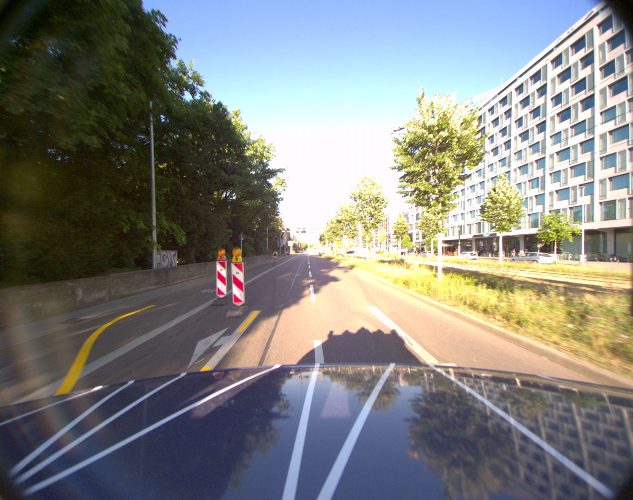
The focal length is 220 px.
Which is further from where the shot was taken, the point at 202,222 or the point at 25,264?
the point at 202,222

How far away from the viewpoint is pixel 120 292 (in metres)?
6.95

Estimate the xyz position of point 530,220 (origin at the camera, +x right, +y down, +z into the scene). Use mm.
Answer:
(35199, -5257, 36839)

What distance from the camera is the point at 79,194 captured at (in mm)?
7069

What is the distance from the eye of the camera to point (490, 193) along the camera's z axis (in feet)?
61.2

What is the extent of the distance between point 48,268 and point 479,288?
12.9 m

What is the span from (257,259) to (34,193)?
19.8 metres

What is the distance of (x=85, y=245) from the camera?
24.3ft

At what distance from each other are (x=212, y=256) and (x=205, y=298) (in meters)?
7.70

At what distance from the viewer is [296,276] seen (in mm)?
13940

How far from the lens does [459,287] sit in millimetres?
6839

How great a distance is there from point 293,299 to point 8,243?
24.3 feet

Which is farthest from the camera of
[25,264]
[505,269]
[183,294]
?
[505,269]

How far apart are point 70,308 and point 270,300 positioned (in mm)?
4959

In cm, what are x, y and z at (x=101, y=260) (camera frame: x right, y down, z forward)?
(-760, 28, 780)

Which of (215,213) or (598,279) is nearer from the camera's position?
(598,279)

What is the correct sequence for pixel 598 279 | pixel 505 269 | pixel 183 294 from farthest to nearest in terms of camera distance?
pixel 505 269, pixel 598 279, pixel 183 294

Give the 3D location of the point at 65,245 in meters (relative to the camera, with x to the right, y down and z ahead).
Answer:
(-7.62, -0.20, 6.71)

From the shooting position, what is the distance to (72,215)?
6.17m

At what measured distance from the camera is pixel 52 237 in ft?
20.1

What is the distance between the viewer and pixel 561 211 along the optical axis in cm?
3205

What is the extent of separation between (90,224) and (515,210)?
25.5 meters
